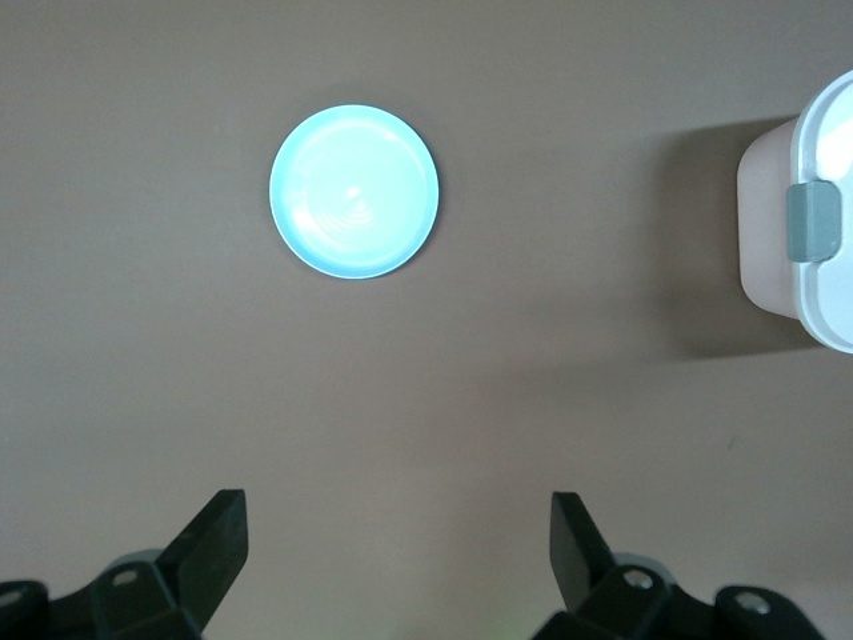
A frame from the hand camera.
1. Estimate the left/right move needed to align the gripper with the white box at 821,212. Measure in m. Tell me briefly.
Maybe 0.329 m to the right.
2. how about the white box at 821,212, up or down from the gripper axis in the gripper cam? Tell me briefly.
Should be up.
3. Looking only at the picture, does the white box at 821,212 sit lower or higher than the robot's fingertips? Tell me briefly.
The white box at 821,212 is higher in the picture.
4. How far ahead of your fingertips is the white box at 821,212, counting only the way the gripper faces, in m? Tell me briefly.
Something like 0.267 m.
